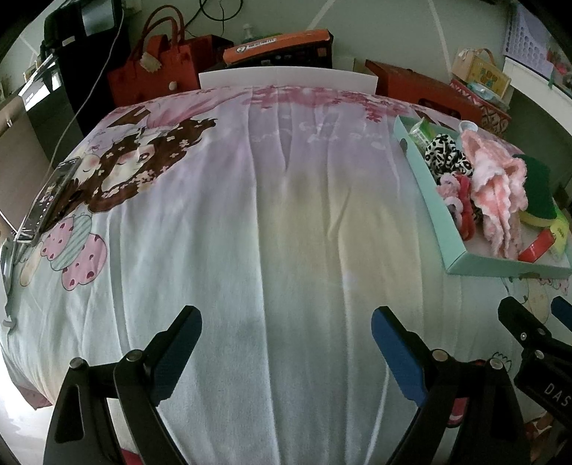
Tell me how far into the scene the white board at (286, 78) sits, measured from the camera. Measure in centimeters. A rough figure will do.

42

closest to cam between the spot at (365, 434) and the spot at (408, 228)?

spot at (365, 434)

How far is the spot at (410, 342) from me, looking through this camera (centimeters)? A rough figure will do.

7

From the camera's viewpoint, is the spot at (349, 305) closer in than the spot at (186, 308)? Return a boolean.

false

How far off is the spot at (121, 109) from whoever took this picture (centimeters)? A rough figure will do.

38

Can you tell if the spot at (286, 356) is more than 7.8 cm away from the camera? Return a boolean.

true

